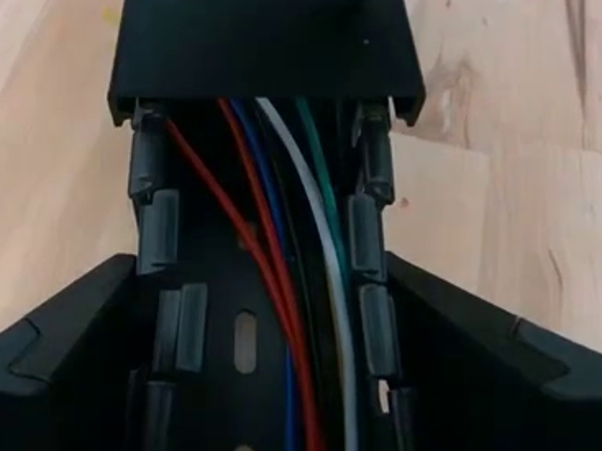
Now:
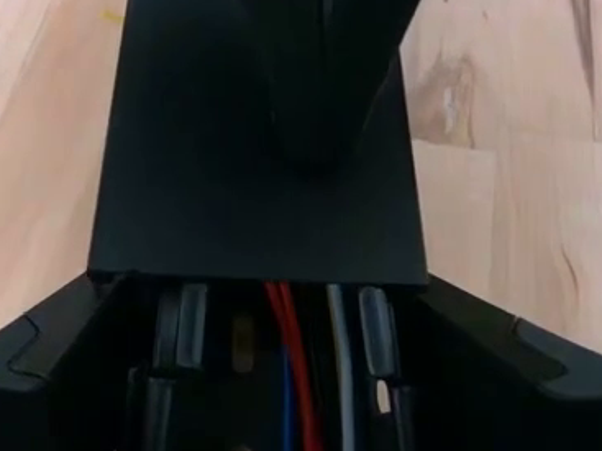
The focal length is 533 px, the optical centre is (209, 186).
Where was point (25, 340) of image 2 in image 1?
on the gripper
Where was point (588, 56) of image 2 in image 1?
[581, 68]
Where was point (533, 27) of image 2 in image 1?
[531, 36]
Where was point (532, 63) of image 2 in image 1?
[528, 71]
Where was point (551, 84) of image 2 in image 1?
[545, 93]
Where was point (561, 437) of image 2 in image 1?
on the gripper
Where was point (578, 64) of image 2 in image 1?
[571, 75]
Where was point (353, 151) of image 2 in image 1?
moved
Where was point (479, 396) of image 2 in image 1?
on the gripper
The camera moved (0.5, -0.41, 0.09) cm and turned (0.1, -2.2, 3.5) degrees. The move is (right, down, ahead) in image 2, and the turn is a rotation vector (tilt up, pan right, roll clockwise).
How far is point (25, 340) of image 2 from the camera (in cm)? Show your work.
Match in image 1: it moves with the camera, so can't triangulate
Estimated depth ≈ 6.7 cm
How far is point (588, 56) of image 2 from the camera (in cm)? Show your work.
Match in image 1: (581, 68)
Lens distortion: small
Without the rotation = (581, 68) rotated by (-0.1, 2.2, -3.5) degrees = (604, 42)
Shift in x = 604 − 588 = 16 px
Pixels from centre = 604 − 209 = 395 px
Depth = (focal length × move right − pixels from centre × move ahead) / shift = (533 × 0.5 − 395 × 0.09) / 16 = (266.5 − 35.55) / 16 = 230.95 / 16 = 14.4 cm
